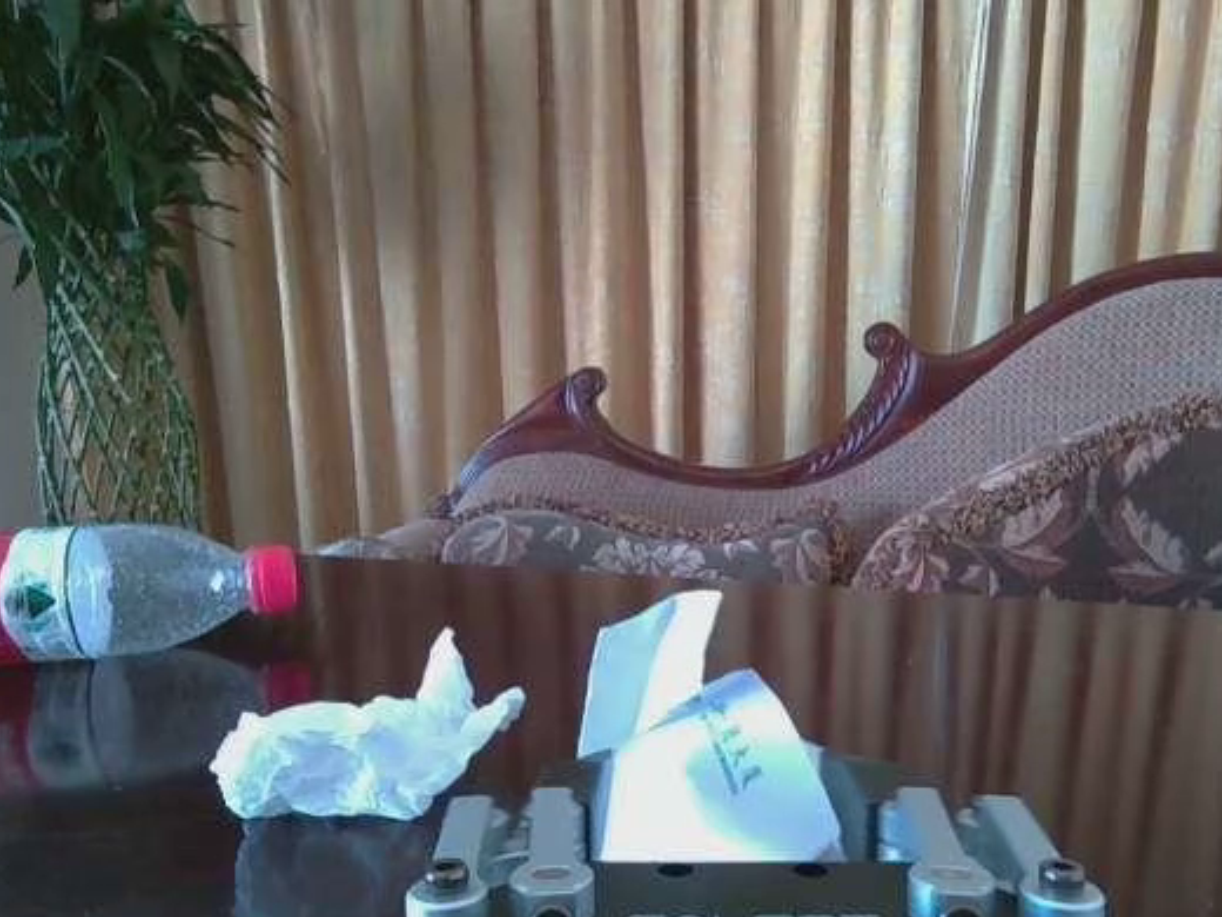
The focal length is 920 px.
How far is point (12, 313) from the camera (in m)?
2.502
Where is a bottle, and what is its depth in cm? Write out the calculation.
Pixel: (78, 588)
Edge pixels: (109, 526), (119, 655)
Span in pixels = sqrt((119 - 109)**2 + (655 - 526)**2) = 129 px
Real span ~ 5.9 cm
Distance = focal length * real span / span in pixels = 920 * 5.9 / 129 = 42.1 cm
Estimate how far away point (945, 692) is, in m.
0.368
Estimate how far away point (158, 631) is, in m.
0.420
